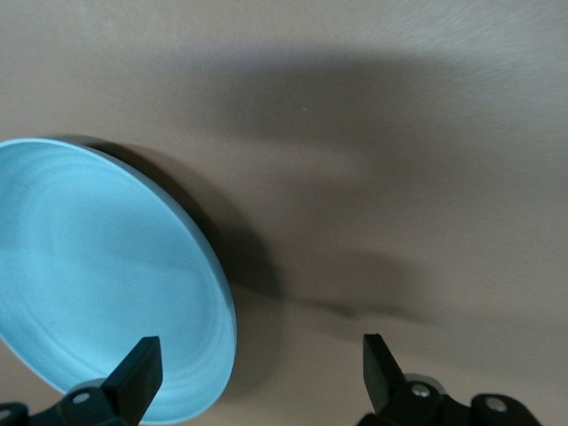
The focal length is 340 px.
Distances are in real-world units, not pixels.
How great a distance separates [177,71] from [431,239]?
0.14 m

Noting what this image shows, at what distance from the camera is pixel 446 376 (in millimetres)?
181

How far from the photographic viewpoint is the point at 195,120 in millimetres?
168

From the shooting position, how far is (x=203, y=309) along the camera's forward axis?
20.8 cm

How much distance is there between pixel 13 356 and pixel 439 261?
347 mm

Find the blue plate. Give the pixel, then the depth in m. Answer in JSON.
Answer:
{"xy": [98, 276], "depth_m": 0.224}

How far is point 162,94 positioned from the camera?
0.551ft

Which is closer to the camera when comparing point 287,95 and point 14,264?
point 287,95

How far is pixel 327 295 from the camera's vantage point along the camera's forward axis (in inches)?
7.26

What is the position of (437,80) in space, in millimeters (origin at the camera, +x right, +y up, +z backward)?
(59, 53, -134)

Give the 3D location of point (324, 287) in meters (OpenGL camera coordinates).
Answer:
(0.020, -0.039, -0.183)

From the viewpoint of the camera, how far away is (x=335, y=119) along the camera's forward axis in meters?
0.15

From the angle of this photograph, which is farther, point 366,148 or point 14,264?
point 14,264

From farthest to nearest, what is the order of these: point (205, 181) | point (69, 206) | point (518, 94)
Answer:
point (69, 206) > point (205, 181) > point (518, 94)

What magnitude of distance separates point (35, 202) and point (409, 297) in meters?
0.23

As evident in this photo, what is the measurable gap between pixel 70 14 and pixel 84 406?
0.571 feet

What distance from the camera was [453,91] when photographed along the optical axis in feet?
0.44

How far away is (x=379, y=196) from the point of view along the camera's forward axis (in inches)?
6.19
